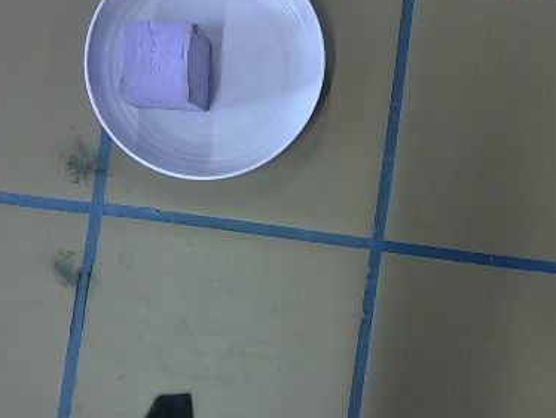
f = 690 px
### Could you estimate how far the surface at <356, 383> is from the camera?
590 millimeters

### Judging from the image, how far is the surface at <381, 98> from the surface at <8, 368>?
389 millimeters

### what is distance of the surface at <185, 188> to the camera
600 millimeters

